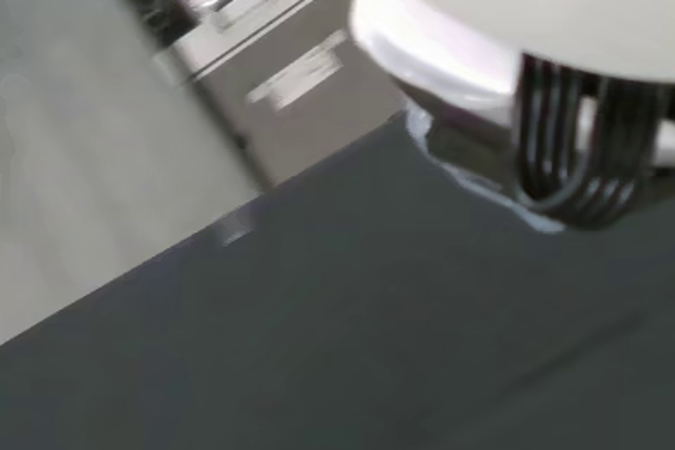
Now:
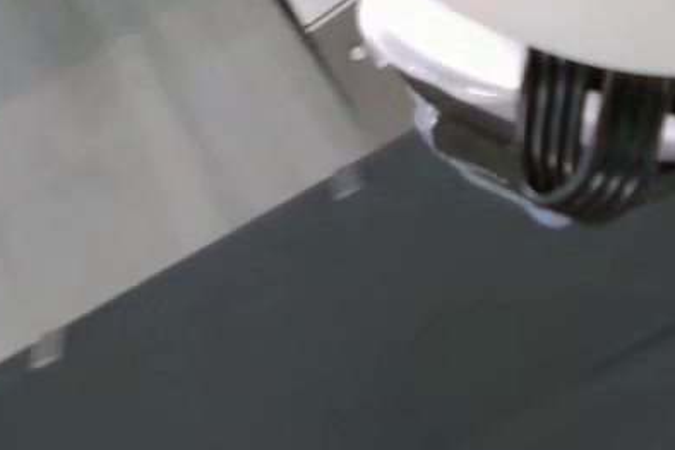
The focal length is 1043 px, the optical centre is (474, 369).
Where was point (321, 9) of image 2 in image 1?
[216, 52]
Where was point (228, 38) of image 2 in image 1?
[117, 82]
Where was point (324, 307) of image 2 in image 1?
[214, 351]
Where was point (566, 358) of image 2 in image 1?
[454, 395]
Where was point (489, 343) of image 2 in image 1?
[379, 382]
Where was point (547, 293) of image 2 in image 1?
[435, 332]
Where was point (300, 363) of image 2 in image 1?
[190, 409]
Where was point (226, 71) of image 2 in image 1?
[116, 115]
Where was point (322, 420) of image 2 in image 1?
out of view
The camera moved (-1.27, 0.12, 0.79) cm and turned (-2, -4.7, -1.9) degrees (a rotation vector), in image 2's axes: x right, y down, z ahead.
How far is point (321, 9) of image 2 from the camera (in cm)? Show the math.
Same point in image 1: (216, 52)
Lens distortion: small
With the camera's turn undone = (216, 52) rotated by (2, 4.7, 1.9) degrees = (314, 10)
Shift in x = 314 - 321 = -7 px, too small to triangulate
Estimated depth ≈ 205.6 cm
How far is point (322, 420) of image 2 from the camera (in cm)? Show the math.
Same point in image 1: out of view, so can't triangulate
Estimated depth ≈ 59.0 cm
